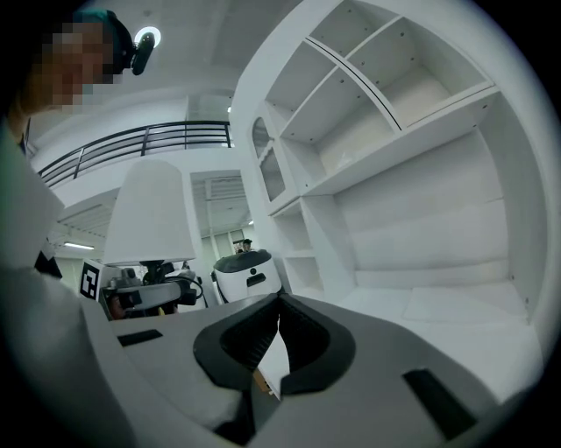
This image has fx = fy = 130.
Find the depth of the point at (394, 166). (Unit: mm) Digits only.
404

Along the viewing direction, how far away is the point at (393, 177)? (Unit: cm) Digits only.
42.1

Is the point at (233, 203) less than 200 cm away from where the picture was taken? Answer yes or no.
No

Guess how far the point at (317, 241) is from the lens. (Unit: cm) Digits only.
53.6

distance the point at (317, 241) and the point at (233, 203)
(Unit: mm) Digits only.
3325

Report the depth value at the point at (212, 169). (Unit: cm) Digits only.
176.7

